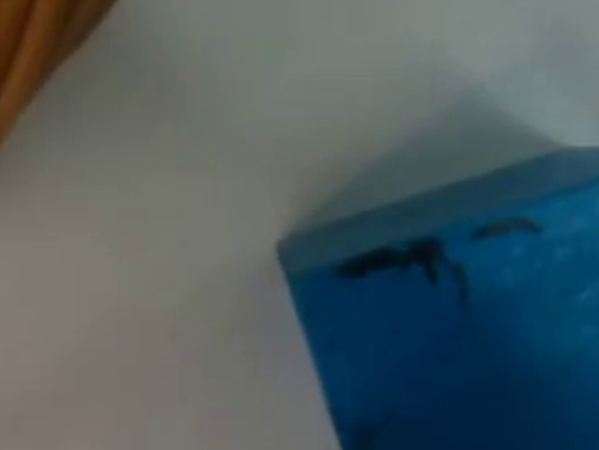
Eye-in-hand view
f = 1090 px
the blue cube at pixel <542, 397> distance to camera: 12.4 cm
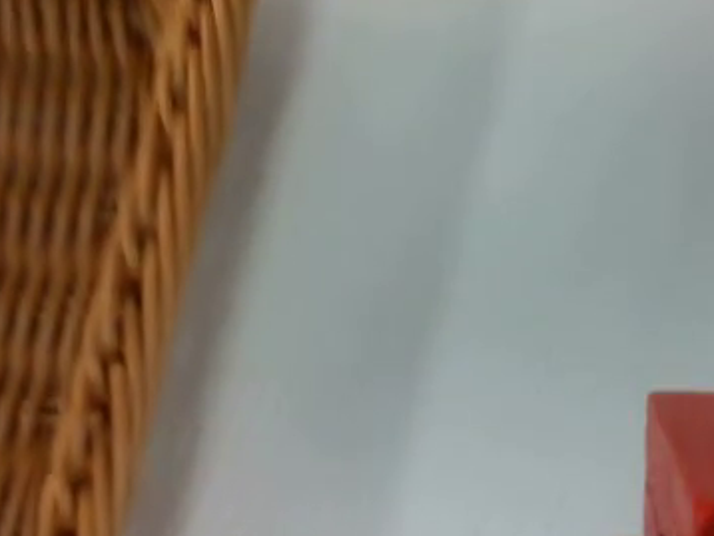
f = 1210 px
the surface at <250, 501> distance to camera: 28.9 cm
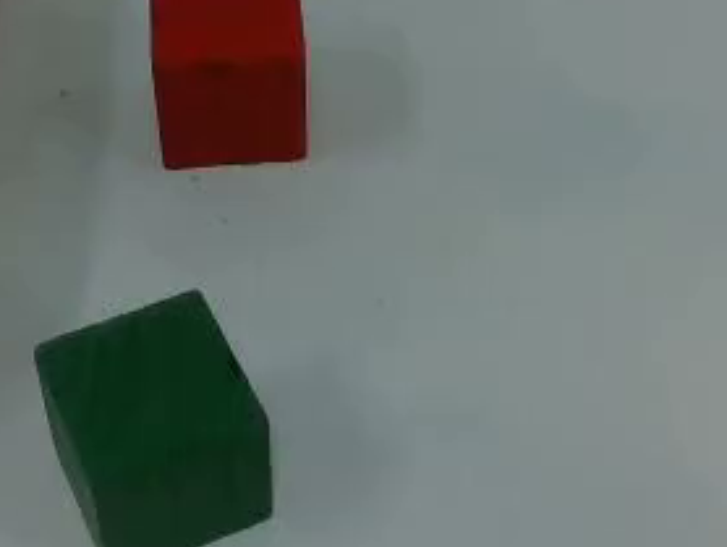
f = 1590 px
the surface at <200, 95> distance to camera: 50.5 cm
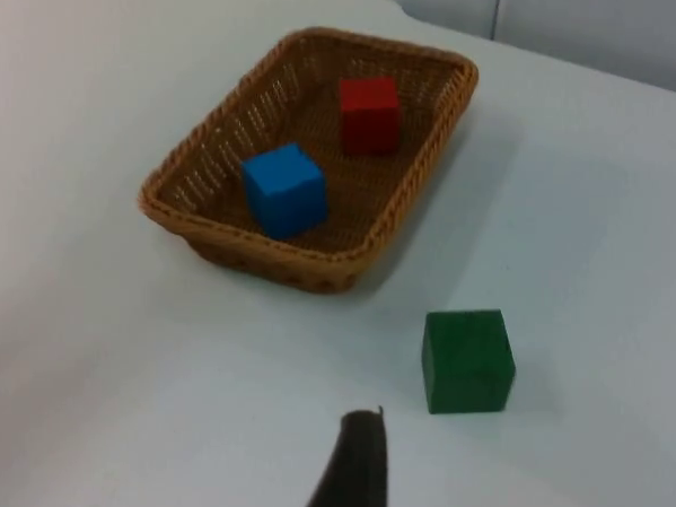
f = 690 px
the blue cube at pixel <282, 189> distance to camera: 52.0 cm
